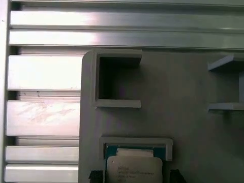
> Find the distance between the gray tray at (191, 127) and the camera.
The depth is 0.169 metres.
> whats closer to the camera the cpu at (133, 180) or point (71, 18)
The cpu at (133, 180), by the look of it.
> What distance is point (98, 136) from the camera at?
It's about 0.167 metres away.
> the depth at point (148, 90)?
Its depth is about 0.171 metres.
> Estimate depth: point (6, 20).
I'd estimate 0.181 metres.
